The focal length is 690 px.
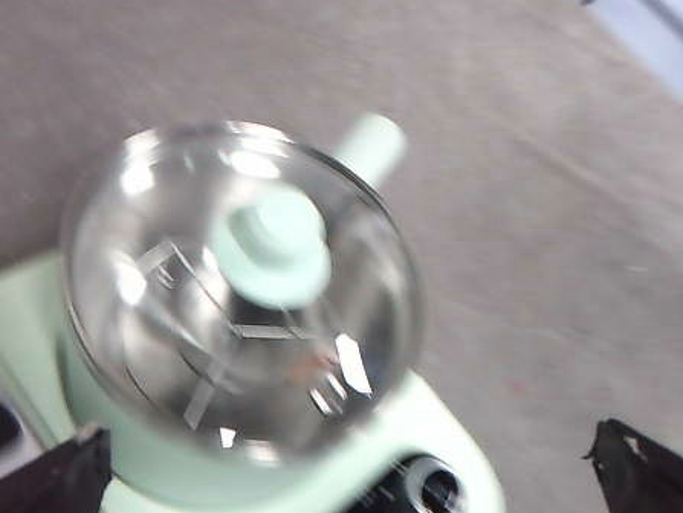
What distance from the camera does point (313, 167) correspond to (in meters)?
0.343

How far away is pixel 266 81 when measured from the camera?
0.569 meters

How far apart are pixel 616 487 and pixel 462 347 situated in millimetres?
393

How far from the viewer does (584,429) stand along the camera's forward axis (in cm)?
49.8

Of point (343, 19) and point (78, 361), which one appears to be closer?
point (78, 361)

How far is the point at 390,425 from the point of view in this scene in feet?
1.257

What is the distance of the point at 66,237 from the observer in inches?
10.68

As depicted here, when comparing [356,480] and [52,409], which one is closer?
[52,409]

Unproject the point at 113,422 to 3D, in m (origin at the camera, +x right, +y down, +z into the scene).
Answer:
(-0.089, 0.065, 0.272)

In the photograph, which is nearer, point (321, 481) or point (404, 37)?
point (321, 481)

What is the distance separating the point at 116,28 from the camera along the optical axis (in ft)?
1.778

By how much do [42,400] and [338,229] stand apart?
16.0 cm

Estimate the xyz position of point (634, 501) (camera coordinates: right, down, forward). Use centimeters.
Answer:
(4.4, 3.7, 10.4)

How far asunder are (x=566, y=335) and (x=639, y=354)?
0.223 feet

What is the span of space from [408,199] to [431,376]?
153mm

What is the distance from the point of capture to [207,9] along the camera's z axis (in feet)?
1.928

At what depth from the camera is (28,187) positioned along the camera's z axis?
0.445 meters

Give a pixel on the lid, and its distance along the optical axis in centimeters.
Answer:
(243, 286), 27.6 centimeters
